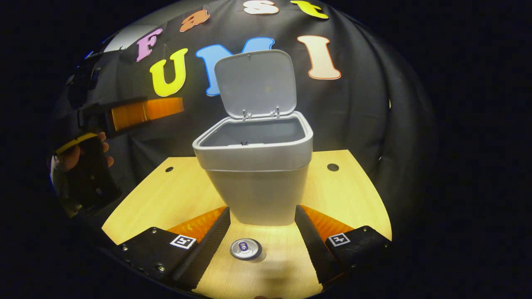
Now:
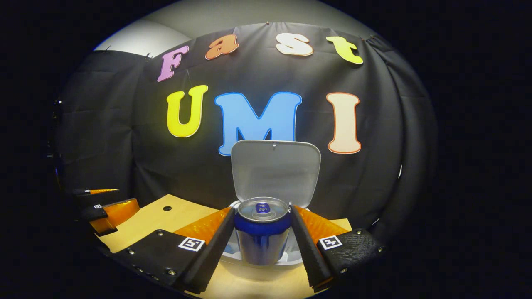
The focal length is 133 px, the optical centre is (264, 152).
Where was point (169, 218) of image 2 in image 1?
[171, 178]
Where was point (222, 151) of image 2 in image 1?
[210, 93]
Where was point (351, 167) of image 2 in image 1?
[336, 94]
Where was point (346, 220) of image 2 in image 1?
[347, 152]
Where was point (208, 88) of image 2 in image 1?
[188, 49]
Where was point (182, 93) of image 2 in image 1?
[163, 60]
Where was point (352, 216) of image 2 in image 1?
[353, 148]
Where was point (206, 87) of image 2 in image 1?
[185, 49]
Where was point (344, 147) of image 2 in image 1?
[324, 74]
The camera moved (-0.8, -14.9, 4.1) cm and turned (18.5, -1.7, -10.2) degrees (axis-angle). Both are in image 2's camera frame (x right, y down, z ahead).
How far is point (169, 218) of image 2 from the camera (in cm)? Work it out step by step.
Same point in image 1: (171, 178)
Lens distortion: too large to triangulate
Depth by eye ≈ 46.1 cm
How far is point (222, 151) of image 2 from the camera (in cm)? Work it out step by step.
Same point in image 1: (210, 93)
Lens distortion: too large to triangulate
Depth by eye ≈ 56.0 cm
